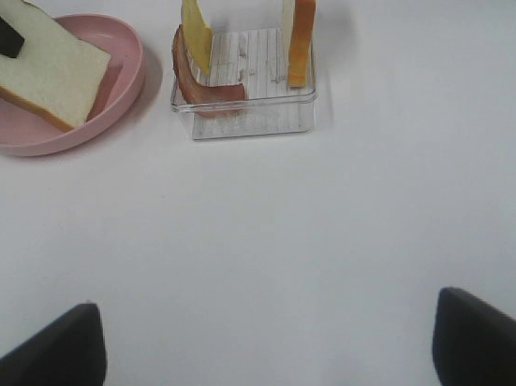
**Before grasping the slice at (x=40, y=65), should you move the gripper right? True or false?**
False.

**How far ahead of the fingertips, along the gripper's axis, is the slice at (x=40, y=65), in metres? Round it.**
Approximately 0.38 m.

